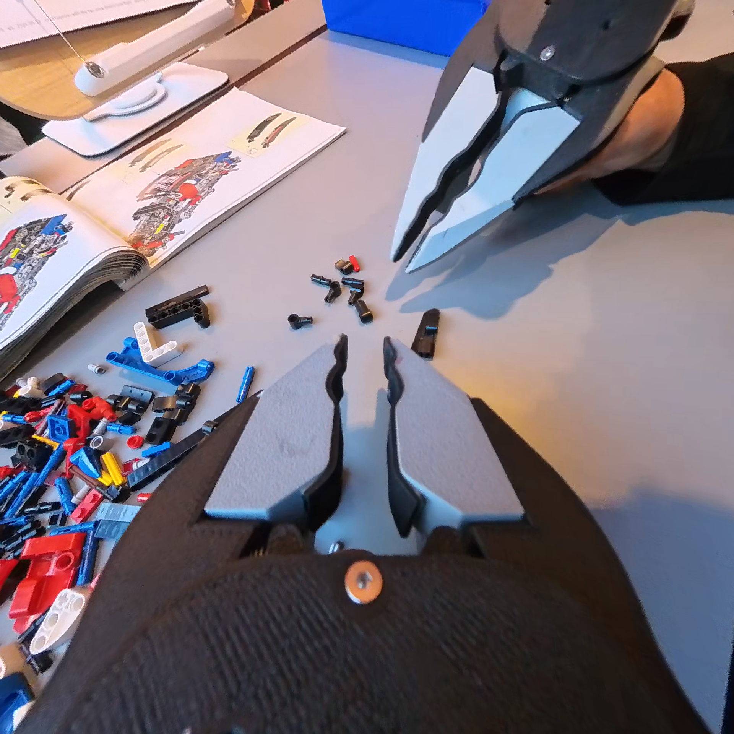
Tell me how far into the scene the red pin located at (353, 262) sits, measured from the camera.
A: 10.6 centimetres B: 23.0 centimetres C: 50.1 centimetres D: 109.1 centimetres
B
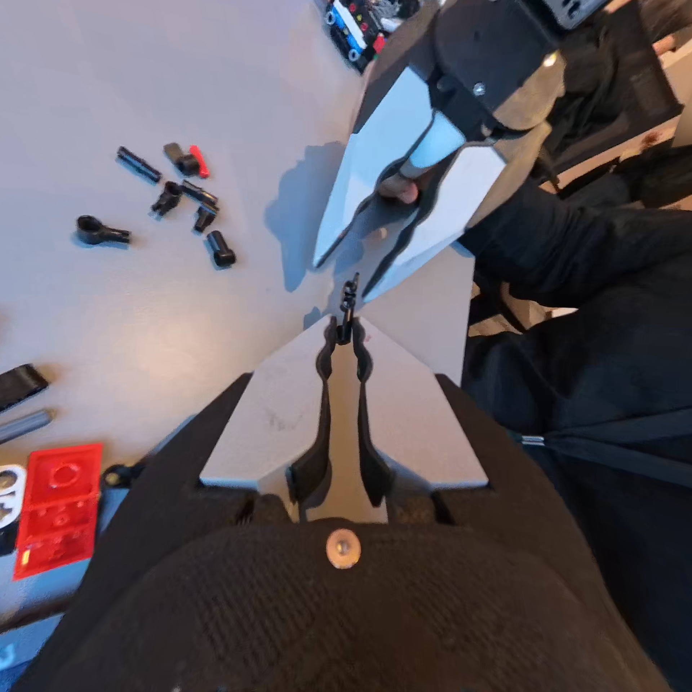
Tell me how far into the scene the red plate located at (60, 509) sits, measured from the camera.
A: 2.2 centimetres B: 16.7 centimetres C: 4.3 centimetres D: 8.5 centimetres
D
